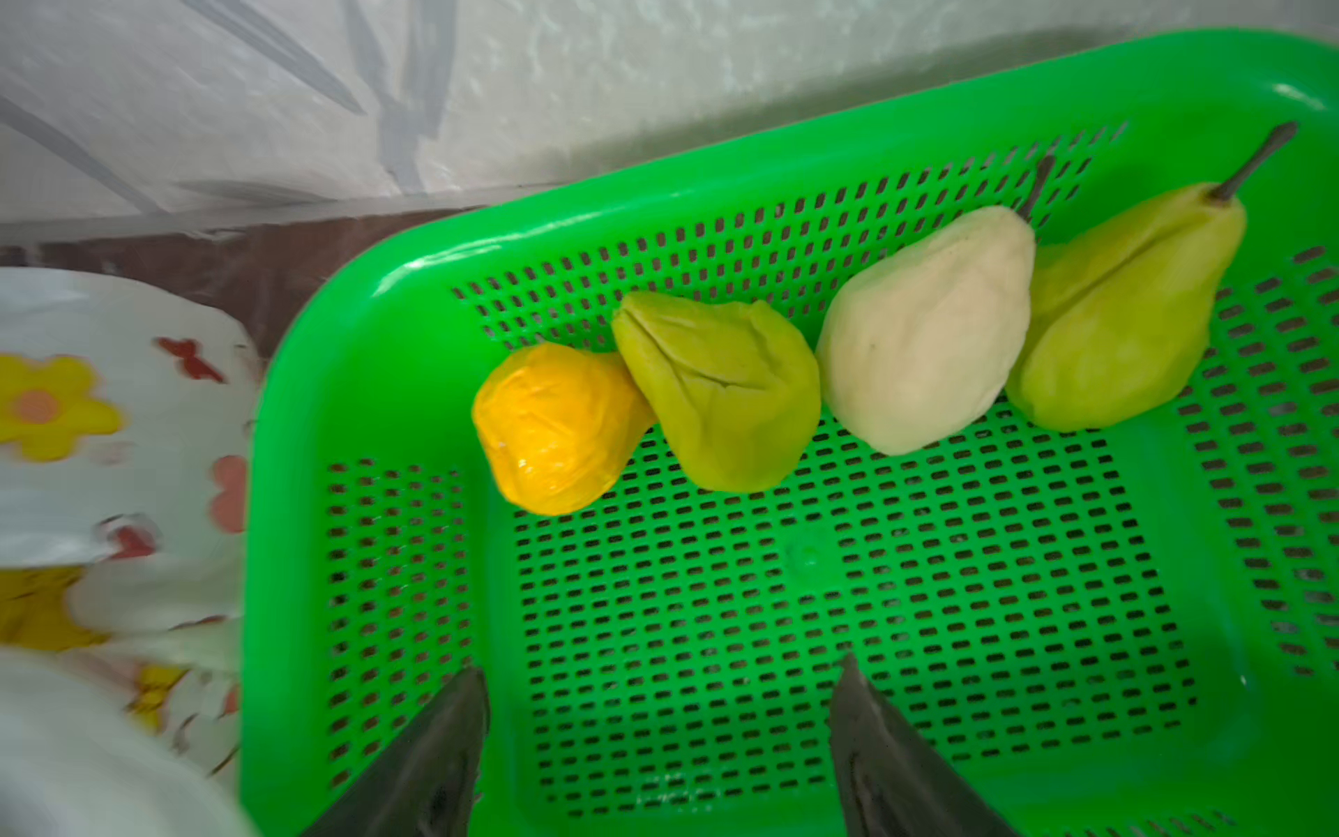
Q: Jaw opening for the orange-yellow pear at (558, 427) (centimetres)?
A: 6.5 cm
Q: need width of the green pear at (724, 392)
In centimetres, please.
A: 6.2 cm
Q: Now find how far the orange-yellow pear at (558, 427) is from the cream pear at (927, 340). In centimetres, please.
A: 13.3 cm
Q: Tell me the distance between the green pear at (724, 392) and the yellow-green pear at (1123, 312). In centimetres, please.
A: 13.9 cm
